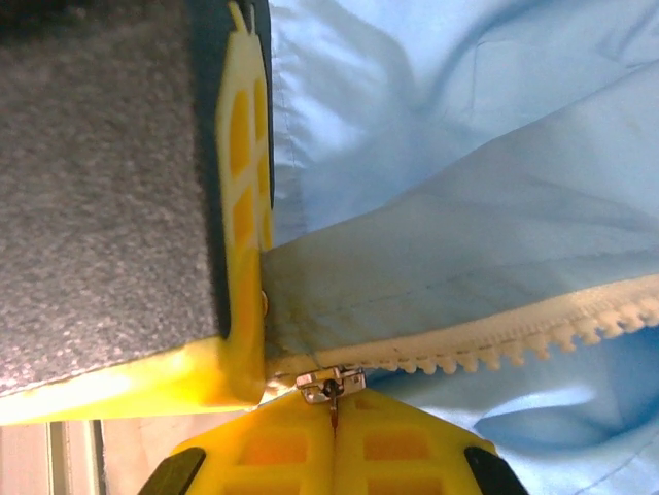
Which is closest to the camera between the surface at <525, 88> and the surface at <367, 392>?
The surface at <367, 392> is closer to the camera.

What's the straight distance from the surface at <561, 41> over to the surface at <367, 392>?
Close to 187 mm.

What distance separates the surface at <348, 119> from the camera?
Depth: 180 mm.

Give me the range from the camera to the surface at <252, 452>.
It's roughly 69 mm from the lens.

The surface at <276, 440> — depth?
71 mm, roughly.

Please tell me the depth of the surface at <409, 69> as seen from the camera.
Depth: 182 mm.

What's the distance between the surface at <276, 440> and the surface at <348, 119>?
Roughly 143 mm in a straight line.

Can you tell if the surface at <561, 41> is more than 100 mm away from the camera? True or false?
True.

